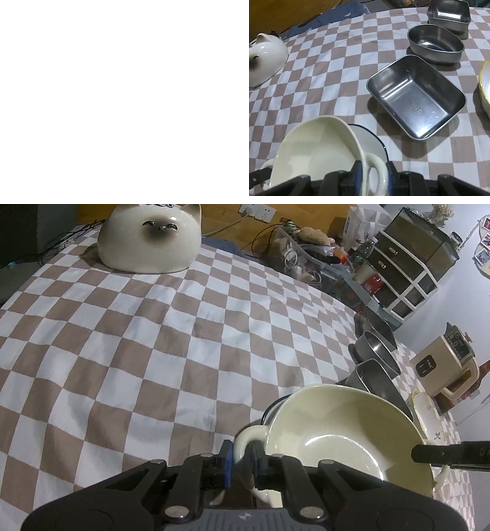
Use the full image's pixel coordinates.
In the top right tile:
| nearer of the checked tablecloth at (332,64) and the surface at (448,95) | surface at (448,95) |
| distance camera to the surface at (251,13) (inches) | 35 |
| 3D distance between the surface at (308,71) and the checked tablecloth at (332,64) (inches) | 3 |
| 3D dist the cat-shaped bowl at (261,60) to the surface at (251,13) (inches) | 35 |
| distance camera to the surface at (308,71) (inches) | 16 |
